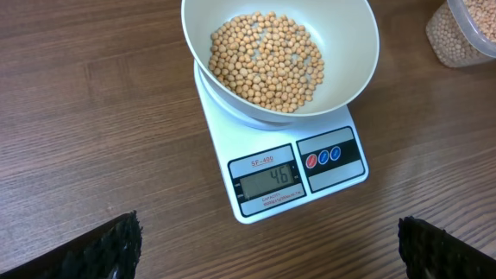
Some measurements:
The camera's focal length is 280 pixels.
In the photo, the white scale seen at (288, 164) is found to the right of the gripper.
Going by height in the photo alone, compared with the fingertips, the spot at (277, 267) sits lower.
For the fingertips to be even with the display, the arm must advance 15.7 centimetres.
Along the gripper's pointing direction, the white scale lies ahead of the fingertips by 16.8 centimetres.
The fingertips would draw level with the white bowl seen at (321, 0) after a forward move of 24.2 centimetres.
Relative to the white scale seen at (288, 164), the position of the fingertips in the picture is lower.
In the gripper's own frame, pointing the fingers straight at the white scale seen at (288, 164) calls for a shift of 1.2 centimetres right and 8.1 centimetres down.
